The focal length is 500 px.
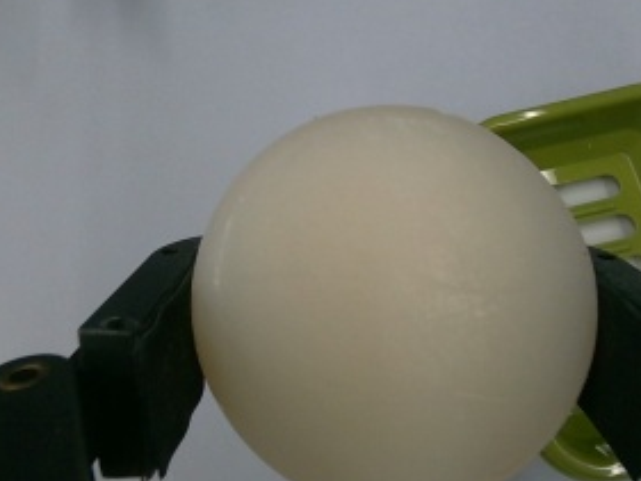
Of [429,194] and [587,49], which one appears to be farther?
[587,49]

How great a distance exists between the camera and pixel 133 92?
0.839 ft

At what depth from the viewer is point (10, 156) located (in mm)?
255

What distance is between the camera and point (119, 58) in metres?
0.263

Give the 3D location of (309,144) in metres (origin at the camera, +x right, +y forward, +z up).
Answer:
(-0.002, 0.078, 0.015)

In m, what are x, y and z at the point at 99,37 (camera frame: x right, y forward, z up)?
(-0.120, 0.268, 0.111)

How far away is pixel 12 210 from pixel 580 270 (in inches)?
10.12

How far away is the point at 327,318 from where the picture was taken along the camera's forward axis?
0.235 ft

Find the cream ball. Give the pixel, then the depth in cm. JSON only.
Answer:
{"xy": [395, 299], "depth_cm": 7.0}

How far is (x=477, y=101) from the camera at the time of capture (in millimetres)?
228

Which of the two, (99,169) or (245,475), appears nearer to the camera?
(245,475)

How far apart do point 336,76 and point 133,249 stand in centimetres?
12.8

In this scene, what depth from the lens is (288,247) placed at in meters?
0.074

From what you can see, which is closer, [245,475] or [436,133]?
[436,133]

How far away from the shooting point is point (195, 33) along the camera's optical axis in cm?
26.0

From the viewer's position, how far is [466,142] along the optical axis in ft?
0.248

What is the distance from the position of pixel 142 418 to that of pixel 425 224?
4.7 cm

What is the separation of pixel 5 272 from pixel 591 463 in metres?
0.255
